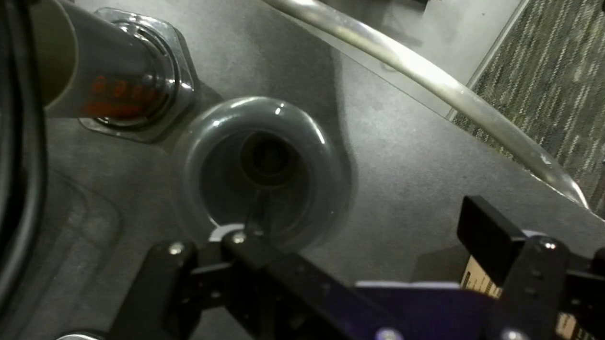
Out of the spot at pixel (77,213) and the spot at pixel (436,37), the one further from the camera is the spot at pixel (436,37).
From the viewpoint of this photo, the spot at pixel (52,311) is 0.308 m away.
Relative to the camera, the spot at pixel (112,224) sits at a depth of 0.299 m.
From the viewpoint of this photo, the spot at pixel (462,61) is 1.173 m away.
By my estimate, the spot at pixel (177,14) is 0.273 m from the camera.
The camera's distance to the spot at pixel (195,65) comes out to 0.280 m.
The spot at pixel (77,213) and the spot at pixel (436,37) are 1.162 m apart.
